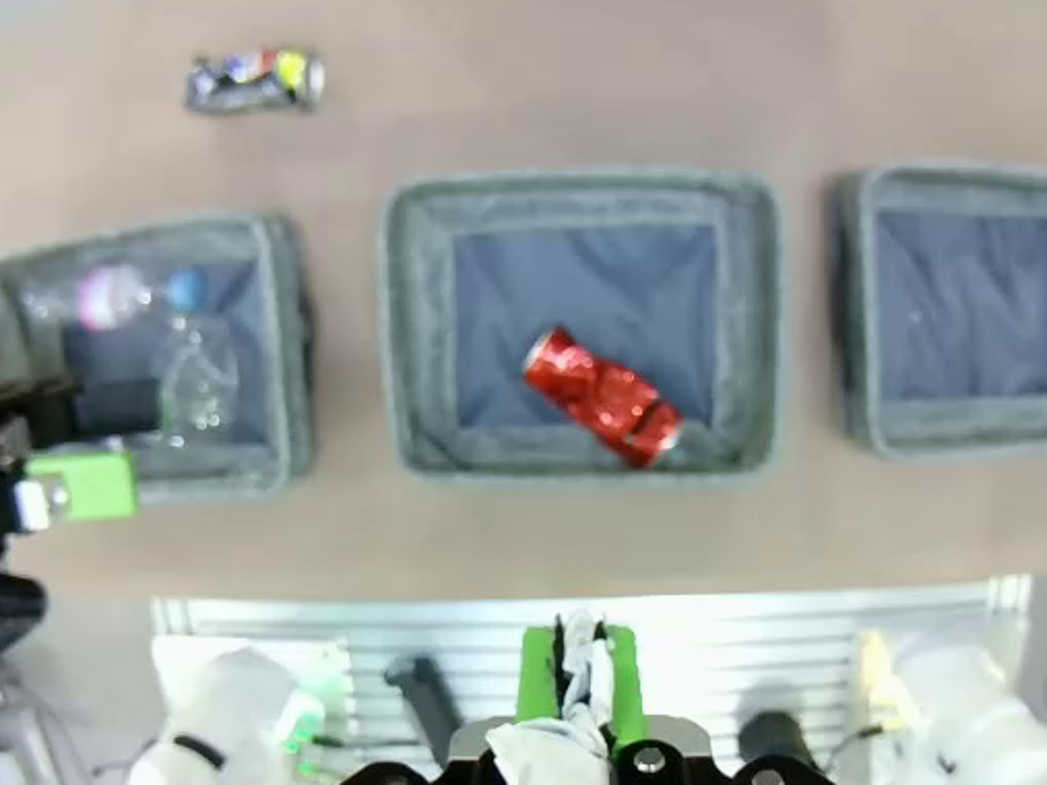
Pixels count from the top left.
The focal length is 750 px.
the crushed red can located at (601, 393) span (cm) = 12.6
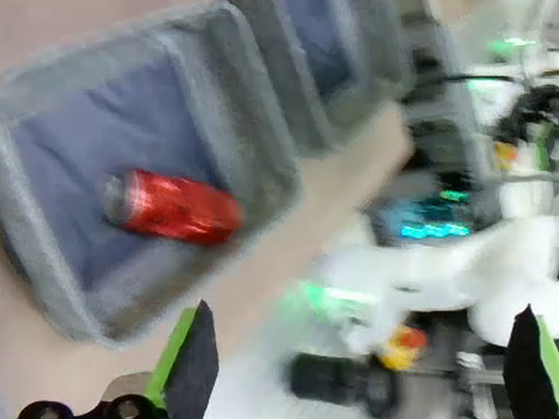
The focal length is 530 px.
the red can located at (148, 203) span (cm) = 14.5
